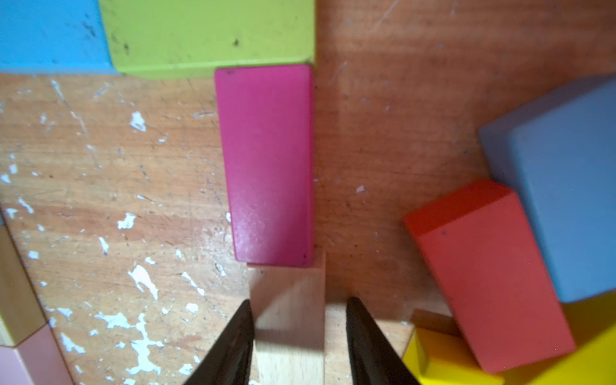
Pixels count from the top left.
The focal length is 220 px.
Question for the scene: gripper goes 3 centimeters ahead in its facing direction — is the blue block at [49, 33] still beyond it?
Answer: no
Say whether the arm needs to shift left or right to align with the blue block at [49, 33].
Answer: left
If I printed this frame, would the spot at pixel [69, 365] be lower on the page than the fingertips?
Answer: yes
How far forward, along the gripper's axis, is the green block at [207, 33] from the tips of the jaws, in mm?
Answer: approx. 8 millimeters
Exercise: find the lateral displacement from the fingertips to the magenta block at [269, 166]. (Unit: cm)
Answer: left: 1.1 centimeters
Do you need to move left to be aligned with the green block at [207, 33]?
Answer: yes
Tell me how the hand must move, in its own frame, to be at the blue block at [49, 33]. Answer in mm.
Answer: left: 78 millimeters, up: 98 millimeters and forward: 16 millimeters
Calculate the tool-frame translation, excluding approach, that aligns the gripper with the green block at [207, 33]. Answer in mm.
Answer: left: 27 millimeters and up: 97 millimeters
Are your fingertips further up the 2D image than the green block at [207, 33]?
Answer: no
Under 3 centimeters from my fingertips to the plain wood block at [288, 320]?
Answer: yes
